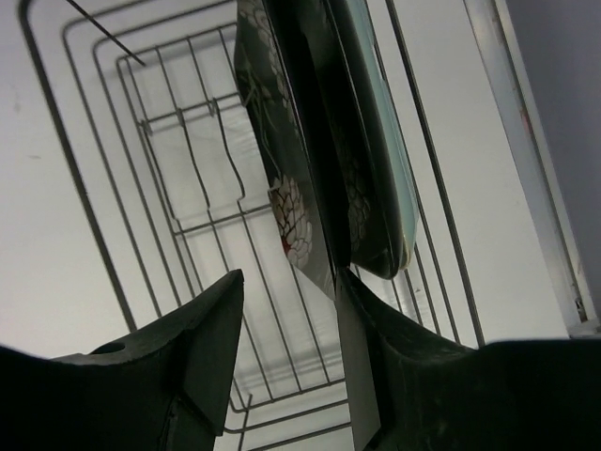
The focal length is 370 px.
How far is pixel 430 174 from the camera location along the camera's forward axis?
0.377 m

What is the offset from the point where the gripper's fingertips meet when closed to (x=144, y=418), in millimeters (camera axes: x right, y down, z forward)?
(-20, 11, -91)

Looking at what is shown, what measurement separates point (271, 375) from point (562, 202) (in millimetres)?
365

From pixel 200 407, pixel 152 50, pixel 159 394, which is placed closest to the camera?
pixel 159 394

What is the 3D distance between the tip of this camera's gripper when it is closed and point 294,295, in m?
0.240

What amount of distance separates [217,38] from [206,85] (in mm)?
46

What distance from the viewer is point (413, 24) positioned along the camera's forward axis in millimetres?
364

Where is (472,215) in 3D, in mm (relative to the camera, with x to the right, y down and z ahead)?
(176, -13, 381)

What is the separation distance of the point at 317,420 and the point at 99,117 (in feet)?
1.260

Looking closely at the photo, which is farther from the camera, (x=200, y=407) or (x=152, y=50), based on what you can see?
(x=152, y=50)

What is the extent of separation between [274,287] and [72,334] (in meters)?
0.213

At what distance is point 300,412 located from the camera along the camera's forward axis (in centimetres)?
39.5

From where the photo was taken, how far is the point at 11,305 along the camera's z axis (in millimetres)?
374

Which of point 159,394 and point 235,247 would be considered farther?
point 235,247

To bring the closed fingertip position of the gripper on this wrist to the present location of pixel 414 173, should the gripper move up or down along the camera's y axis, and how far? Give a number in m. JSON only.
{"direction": "up", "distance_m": 0.075}

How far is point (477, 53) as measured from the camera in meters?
0.368

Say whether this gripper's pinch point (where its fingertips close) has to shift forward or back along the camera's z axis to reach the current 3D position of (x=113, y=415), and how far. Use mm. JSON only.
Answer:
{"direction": "back", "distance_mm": 98}

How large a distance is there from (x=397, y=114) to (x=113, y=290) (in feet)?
1.113

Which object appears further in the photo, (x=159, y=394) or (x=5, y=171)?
(x=5, y=171)

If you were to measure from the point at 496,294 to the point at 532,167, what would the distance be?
141mm

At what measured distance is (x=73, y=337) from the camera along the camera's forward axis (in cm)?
37.9

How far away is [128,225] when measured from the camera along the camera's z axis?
0.372m

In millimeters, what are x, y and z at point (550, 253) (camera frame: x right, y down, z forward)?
(273, 27, 403)

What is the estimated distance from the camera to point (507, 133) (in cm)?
38.8

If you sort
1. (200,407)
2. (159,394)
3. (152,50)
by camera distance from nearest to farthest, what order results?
(159,394), (200,407), (152,50)

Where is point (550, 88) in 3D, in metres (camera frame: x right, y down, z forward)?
(0.248, -0.139, 0.366)

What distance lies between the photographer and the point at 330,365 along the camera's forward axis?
1.282ft
